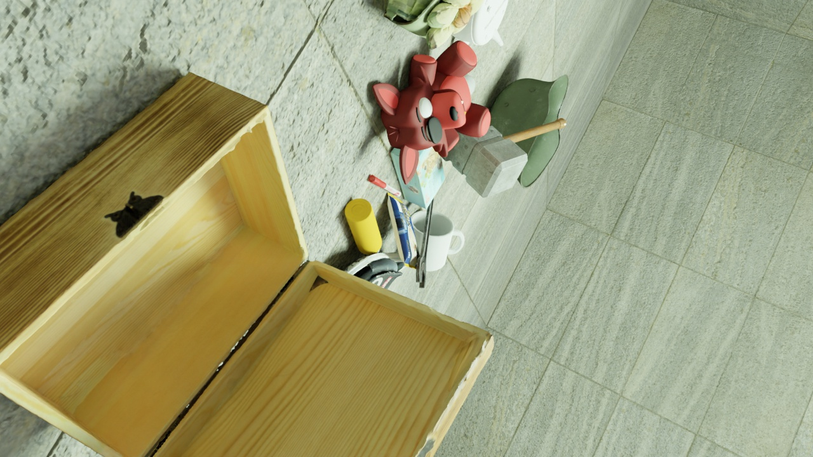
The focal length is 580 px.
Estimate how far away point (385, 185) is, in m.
0.982
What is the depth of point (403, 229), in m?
1.030
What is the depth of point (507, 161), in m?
1.084
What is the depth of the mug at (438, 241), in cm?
119.6
